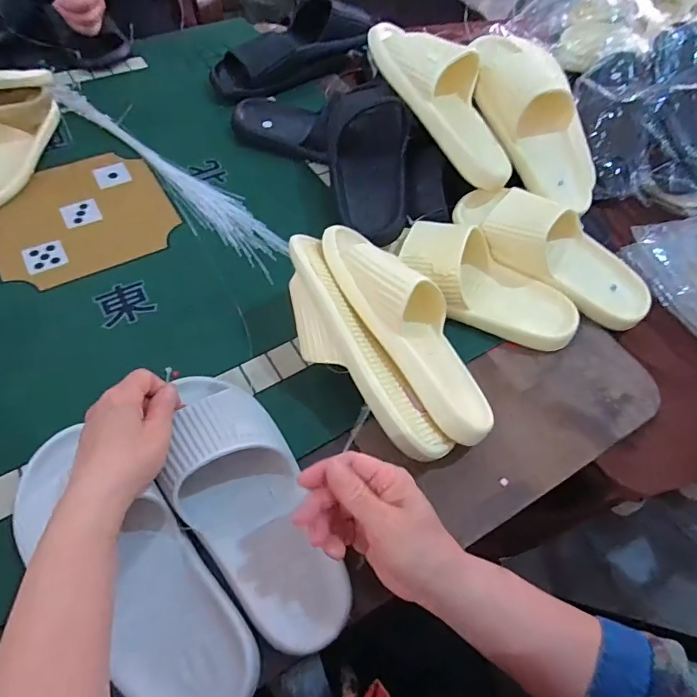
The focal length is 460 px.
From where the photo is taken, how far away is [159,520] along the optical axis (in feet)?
1.251

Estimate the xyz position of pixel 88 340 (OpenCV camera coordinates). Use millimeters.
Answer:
(-285, -8, 500)

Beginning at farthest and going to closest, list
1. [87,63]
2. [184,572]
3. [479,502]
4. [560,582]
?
[560,582] > [87,63] > [479,502] > [184,572]

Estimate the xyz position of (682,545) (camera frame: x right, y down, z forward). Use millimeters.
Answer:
(707, 417, 965)

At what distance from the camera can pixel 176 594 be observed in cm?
34.5

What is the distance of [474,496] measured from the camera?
0.425 meters

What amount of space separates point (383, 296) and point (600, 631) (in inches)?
11.56

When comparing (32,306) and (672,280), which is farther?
(672,280)

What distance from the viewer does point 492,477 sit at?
0.433 meters

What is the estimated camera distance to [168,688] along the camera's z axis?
1.049ft

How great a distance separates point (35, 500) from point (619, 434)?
54.2 cm

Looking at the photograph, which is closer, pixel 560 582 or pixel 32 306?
pixel 32 306

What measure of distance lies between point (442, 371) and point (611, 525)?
2.765ft

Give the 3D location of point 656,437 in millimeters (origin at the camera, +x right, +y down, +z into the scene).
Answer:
(324, 93, 478)

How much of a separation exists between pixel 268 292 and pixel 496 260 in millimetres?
271

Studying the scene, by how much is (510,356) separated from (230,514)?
0.331m

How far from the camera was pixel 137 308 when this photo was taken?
524 millimetres

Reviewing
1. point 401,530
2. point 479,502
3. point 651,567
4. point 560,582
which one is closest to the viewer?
point 401,530

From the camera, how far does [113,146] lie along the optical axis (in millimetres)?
698

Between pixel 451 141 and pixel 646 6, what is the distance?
2.314 ft

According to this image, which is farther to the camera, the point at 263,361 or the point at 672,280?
the point at 672,280

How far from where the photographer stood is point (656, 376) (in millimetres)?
511

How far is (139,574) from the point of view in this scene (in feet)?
1.142
